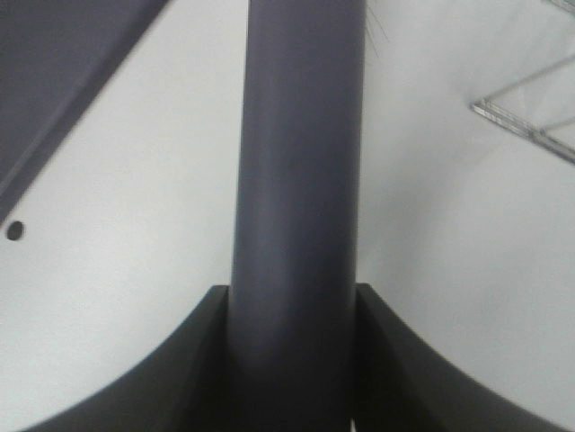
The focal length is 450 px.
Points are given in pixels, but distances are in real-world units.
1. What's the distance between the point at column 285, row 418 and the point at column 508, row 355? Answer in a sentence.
A straight line from the point at column 285, row 418 to the point at column 508, row 355 would be 21.6 cm long.
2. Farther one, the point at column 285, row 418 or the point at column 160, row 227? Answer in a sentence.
Of the pair the point at column 285, row 418 and the point at column 160, row 227, the one farther out is the point at column 160, row 227.
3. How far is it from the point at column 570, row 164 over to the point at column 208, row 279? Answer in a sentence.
The actual distance between the point at column 570, row 164 and the point at column 208, row 279 is close to 22.0 cm.
